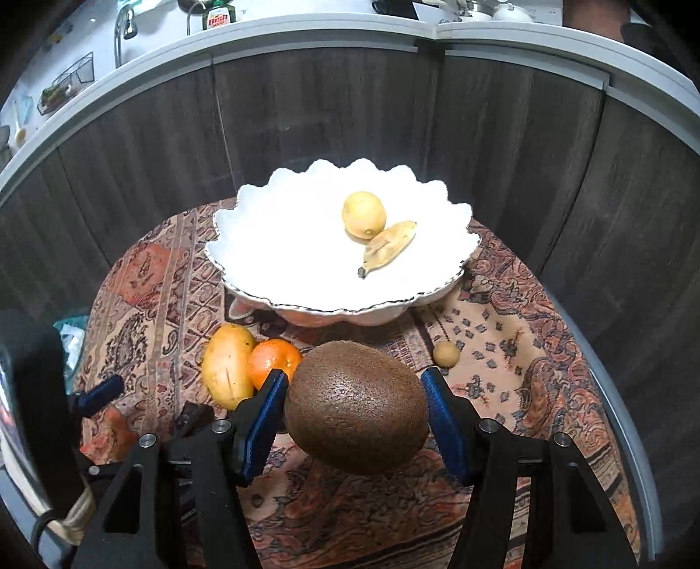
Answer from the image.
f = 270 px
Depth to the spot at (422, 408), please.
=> 3.7 inches
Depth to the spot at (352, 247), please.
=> 12.5 inches
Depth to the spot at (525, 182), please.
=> 12.6 inches
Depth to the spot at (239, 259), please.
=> 10.6 inches
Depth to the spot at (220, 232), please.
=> 10.2 inches
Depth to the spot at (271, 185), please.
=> 13.1 inches
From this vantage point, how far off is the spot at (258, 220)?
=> 12.5 inches
